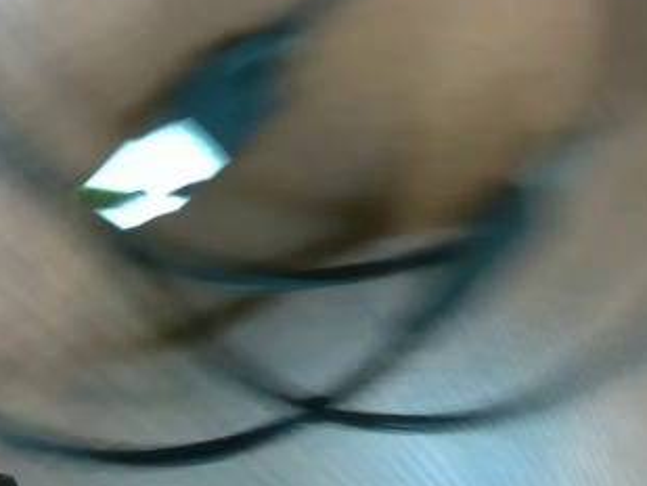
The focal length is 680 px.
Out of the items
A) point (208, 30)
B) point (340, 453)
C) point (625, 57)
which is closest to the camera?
point (208, 30)

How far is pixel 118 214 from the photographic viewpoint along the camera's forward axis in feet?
0.378

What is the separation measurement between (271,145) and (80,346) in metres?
0.050

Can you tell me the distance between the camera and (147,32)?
0.345 feet

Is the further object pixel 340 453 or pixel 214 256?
pixel 340 453

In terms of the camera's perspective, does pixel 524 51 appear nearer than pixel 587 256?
Yes

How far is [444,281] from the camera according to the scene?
13.8 centimetres

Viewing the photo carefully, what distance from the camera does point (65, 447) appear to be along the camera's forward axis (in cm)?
13.1

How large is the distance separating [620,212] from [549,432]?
59mm

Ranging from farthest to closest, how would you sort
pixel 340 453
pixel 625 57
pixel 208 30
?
pixel 340 453 > pixel 625 57 > pixel 208 30

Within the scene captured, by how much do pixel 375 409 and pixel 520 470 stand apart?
0.162 feet

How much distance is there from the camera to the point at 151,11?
0.342ft

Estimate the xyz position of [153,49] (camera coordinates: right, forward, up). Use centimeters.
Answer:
(-2.6, 10.6, 2.9)

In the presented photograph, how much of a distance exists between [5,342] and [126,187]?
3.5cm

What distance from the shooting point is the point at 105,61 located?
106 millimetres

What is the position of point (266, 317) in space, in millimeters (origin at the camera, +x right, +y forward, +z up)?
(-11, 131, -14)

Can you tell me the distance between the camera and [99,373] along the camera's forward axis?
0.127 m

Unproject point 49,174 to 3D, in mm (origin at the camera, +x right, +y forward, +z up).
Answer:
(-43, 110, 11)

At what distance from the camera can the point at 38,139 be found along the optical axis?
4.24 inches

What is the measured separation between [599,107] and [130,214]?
9.0 cm

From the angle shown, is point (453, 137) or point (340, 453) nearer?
point (453, 137)

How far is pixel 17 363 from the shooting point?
0.399 ft

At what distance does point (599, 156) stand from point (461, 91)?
0.115 ft
